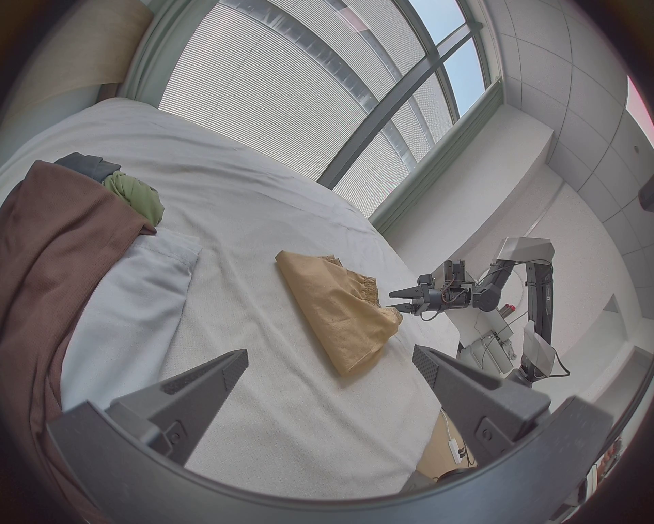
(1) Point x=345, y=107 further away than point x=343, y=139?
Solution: no
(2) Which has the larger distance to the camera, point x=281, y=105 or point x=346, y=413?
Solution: point x=281, y=105
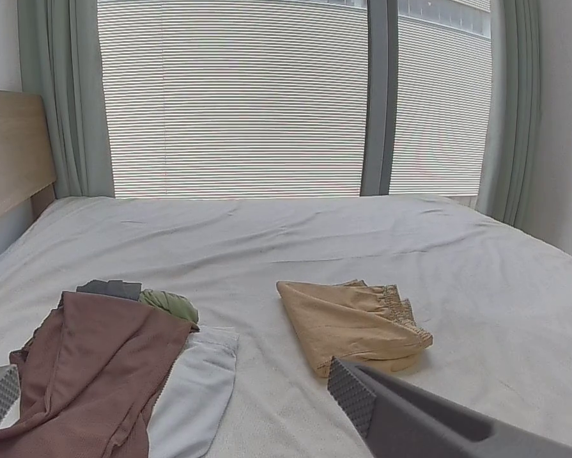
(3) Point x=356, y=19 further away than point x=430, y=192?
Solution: no
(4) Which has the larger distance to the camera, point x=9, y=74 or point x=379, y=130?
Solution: point x=379, y=130
